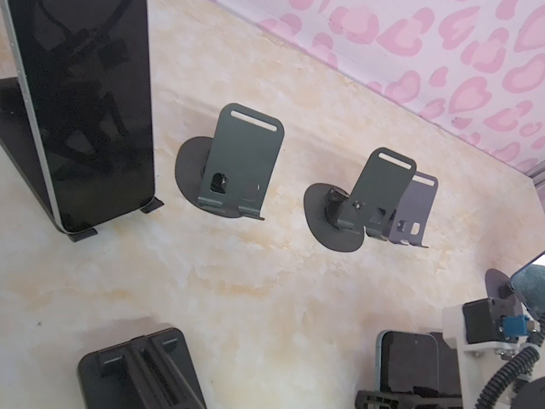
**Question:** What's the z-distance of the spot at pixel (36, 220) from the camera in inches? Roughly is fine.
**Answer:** 11

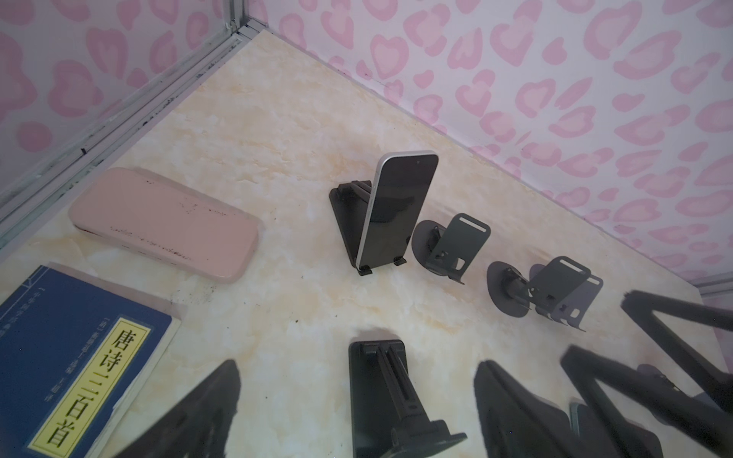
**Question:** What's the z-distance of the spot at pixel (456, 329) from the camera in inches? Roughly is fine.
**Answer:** 14

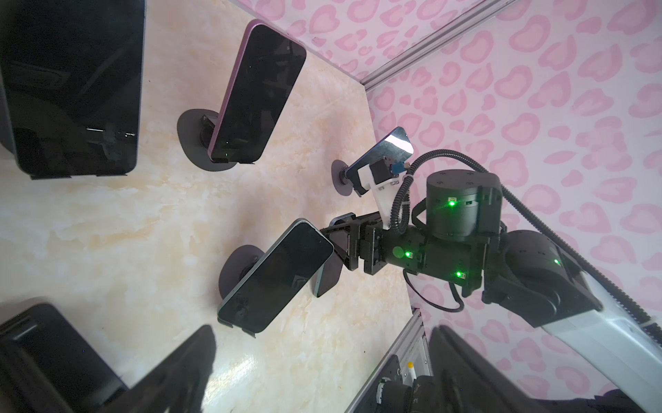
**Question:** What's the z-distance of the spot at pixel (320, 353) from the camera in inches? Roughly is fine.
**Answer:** 16

